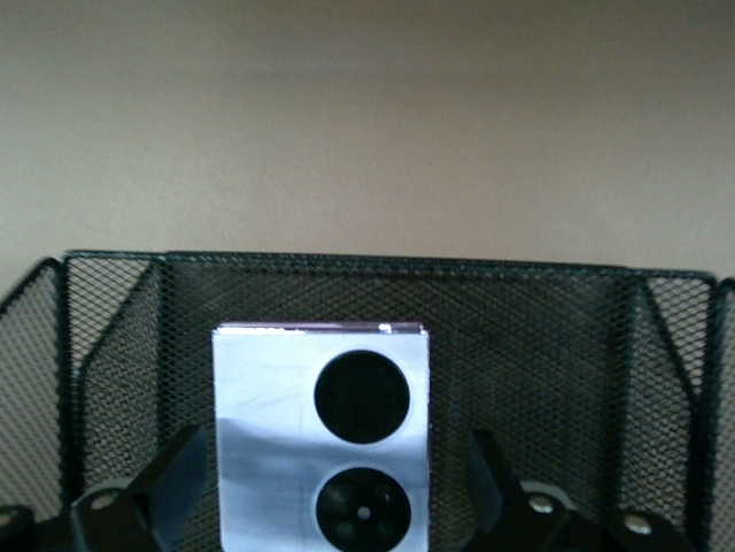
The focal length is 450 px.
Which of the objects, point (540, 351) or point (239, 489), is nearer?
point (239, 489)

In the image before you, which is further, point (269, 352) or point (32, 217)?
point (32, 217)

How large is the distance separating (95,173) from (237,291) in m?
0.102

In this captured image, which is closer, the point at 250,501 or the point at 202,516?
the point at 250,501

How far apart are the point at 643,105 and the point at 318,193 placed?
6.60 inches

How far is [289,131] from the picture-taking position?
0.759 feet

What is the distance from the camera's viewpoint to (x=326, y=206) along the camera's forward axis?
0.231 m

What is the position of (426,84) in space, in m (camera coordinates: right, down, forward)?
(0.029, -0.098, 0.225)

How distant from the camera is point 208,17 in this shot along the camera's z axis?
0.232 metres

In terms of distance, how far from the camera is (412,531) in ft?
0.480

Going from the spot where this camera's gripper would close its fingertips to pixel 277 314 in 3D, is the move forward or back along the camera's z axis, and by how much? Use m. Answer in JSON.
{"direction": "forward", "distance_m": 0.072}

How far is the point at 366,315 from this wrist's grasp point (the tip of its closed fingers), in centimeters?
7.9

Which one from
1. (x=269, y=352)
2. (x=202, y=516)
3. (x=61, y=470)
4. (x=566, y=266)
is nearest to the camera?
(x=269, y=352)

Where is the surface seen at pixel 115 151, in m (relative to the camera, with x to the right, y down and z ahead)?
(-0.138, -0.069, 0.239)

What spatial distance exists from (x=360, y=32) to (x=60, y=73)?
0.541ft

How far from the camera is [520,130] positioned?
0.222 meters

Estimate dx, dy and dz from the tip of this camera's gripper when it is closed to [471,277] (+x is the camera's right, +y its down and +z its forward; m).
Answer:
(0.062, -0.060, 0.062)

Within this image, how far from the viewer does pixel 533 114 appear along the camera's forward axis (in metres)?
0.221

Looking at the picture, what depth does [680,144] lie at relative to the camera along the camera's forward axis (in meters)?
0.217

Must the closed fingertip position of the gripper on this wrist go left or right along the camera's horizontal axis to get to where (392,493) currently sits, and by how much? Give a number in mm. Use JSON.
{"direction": "right", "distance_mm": 18}

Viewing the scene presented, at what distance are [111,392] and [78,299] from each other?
1.93 inches

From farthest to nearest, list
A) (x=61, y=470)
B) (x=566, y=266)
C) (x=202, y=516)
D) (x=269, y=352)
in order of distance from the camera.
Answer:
(x=202, y=516)
(x=566, y=266)
(x=61, y=470)
(x=269, y=352)

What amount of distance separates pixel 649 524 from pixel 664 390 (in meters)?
0.113

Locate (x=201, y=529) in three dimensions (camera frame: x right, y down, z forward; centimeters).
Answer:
(-9.3, 13.8, 24.2)

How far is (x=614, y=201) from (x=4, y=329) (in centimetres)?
25.9

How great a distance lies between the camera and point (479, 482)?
13.1 cm

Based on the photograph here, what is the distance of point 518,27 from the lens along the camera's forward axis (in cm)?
22.0
